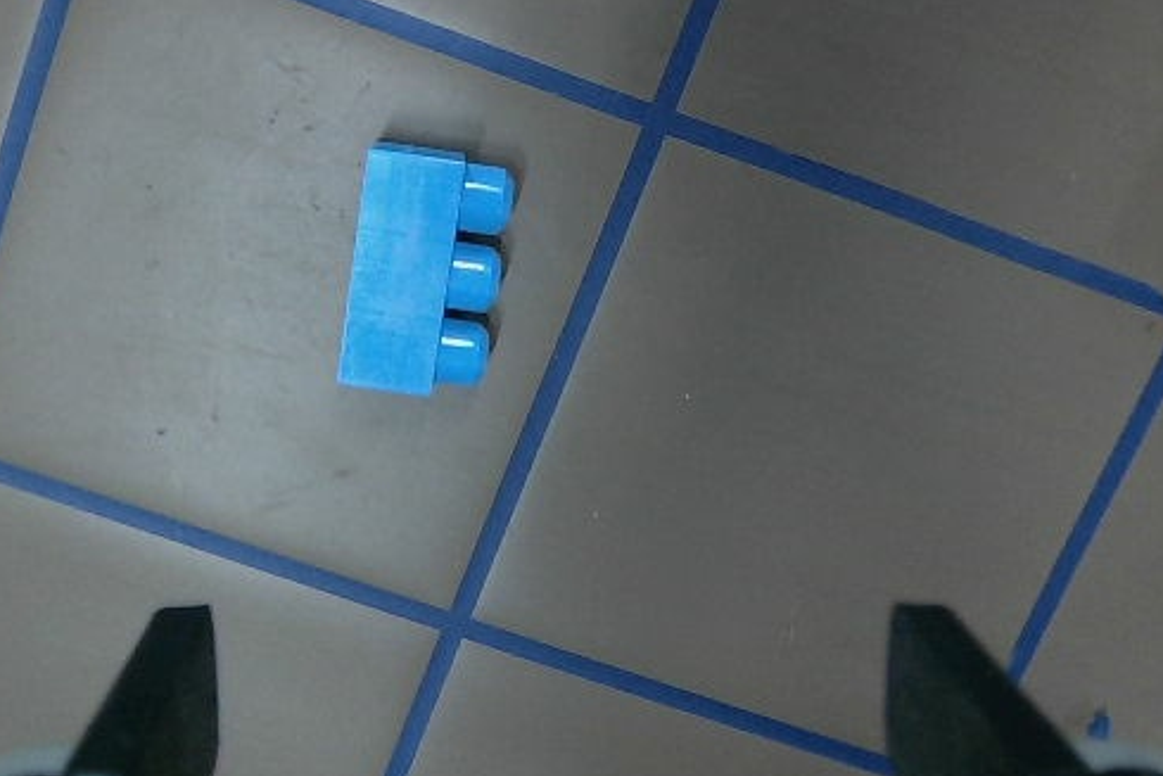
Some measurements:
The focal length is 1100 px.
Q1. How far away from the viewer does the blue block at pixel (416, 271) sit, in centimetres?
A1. The depth is 42.7 centimetres.

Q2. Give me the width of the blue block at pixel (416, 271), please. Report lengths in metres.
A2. Somewhere near 0.057 metres.

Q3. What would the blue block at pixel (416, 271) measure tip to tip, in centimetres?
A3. around 9.6 centimetres

